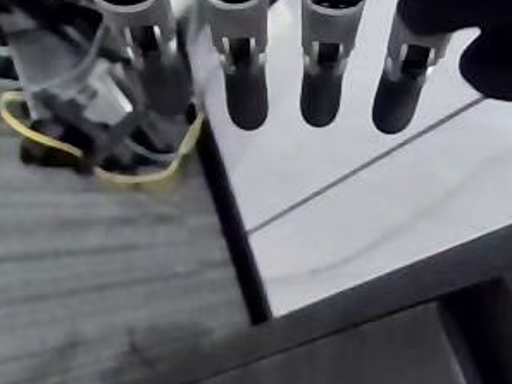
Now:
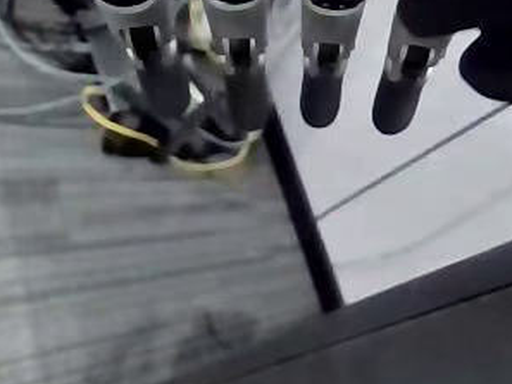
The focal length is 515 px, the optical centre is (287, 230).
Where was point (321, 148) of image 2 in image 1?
[255, 163]
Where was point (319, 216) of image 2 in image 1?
[251, 231]
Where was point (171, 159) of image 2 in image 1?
[96, 170]
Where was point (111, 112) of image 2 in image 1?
[31, 120]
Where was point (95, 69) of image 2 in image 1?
[15, 75]
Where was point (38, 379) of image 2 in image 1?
out of view
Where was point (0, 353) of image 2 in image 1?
out of view
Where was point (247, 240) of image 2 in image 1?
[175, 254]
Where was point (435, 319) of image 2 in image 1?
[319, 347]
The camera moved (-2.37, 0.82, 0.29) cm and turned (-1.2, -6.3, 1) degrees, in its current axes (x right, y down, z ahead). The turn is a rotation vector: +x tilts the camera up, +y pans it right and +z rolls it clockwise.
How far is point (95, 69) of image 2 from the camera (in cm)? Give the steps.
Same point in image 1: (15, 75)
Lens distortion: small
Without the rotation = (15, 75) rotated by (1.2, 6.3, -1) degrees = (80, 75)
Shift in x = 80 - 95 = -15 px
Pixels from centre = 80 - 287 = -207 px
Depth = (focal length * move right - pixels from centre * move ahead) / shift = (515 * (-2.37) - (-207) * 0.29) / (-15) = (-1220.55 - (-60.03)) / (-15) = -1160.52 / (-15) = 77.4 cm
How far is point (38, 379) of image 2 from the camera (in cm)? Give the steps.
Same point in image 1: out of view, so can't triangulate
Estimated depth: about 58.6 cm
